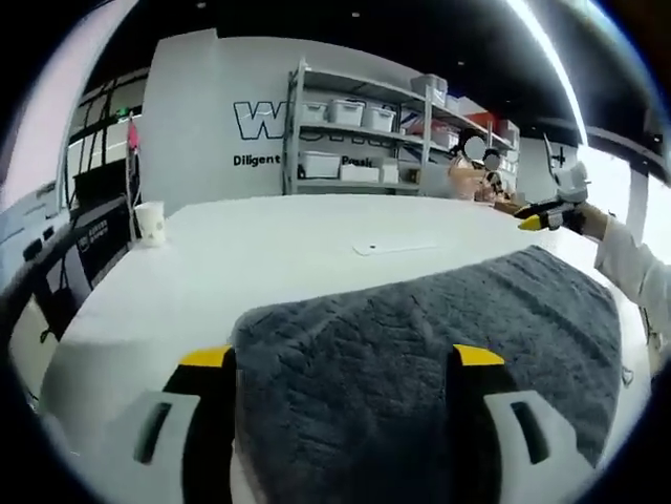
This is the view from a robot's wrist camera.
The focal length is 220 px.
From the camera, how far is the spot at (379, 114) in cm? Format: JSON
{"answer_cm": 191.5}
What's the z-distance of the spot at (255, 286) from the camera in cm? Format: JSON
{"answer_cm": 24.7}
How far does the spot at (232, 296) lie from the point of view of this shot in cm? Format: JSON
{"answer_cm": 22.2}
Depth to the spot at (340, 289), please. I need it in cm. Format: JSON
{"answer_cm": 25.5}
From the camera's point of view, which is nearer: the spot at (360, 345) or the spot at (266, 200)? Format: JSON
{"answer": "spot at (360, 345)"}
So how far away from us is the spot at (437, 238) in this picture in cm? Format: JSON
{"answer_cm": 45.0}
